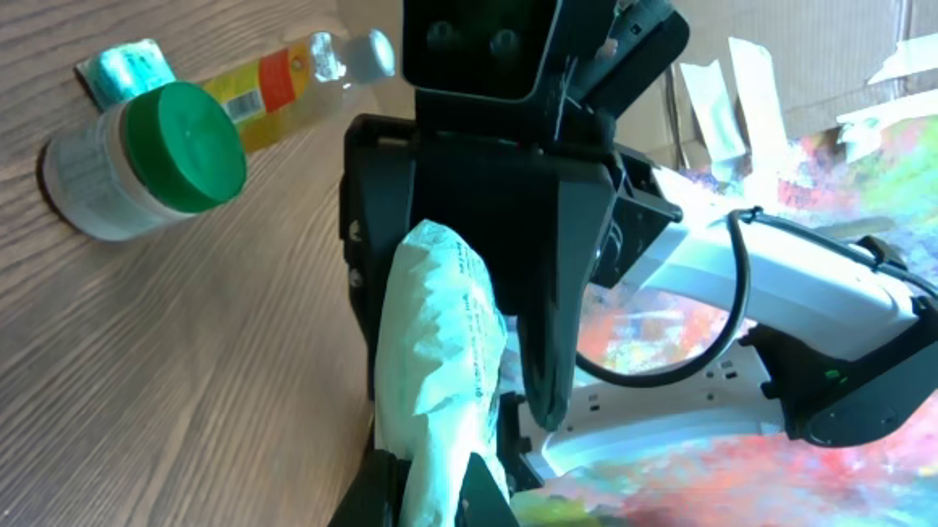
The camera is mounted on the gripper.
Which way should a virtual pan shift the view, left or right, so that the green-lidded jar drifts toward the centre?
Left.

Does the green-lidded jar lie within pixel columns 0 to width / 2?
Yes.

